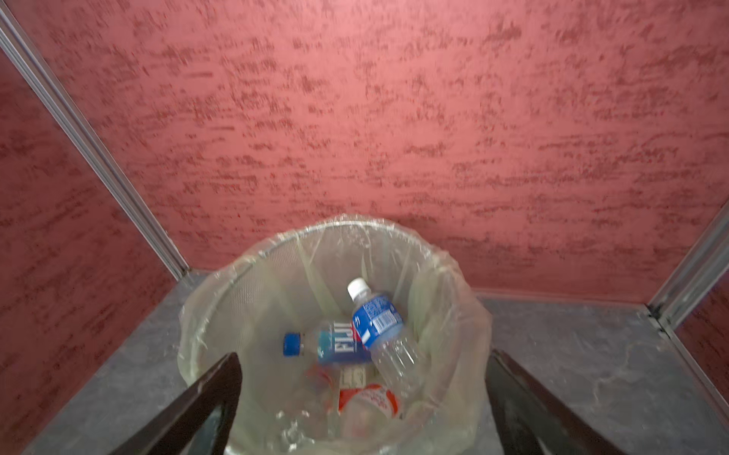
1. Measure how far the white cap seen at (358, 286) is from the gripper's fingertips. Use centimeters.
30.4 cm.
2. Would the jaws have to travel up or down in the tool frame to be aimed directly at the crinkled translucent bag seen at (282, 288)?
The gripper should go down.
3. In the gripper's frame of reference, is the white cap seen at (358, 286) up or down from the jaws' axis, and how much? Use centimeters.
It's 17.5 cm down in the gripper's frame.
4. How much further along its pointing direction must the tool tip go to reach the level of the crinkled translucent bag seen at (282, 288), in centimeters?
Roughly 22.6 cm.
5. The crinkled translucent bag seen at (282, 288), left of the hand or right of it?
Left for the crinkled translucent bag seen at (282, 288).
